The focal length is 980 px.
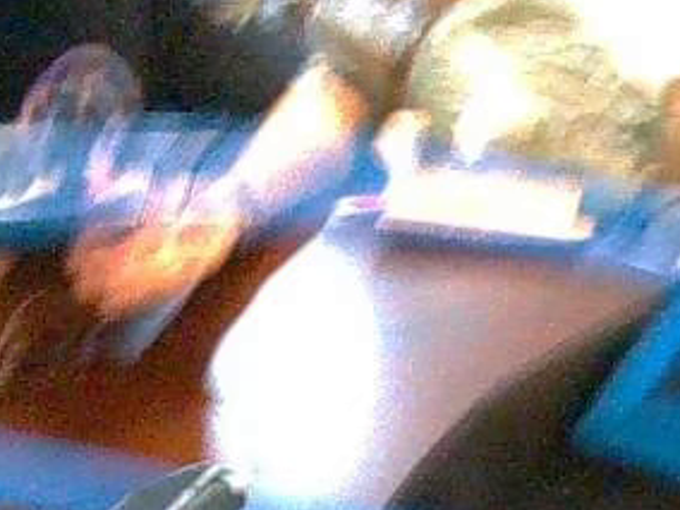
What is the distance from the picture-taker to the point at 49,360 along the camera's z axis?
0.581m

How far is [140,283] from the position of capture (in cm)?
53.8

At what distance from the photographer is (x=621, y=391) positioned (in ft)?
0.500

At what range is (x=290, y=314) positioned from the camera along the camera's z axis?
0.609 m

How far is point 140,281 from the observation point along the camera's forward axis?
0.536m

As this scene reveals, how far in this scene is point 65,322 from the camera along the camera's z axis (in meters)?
0.569

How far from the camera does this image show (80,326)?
0.573 metres
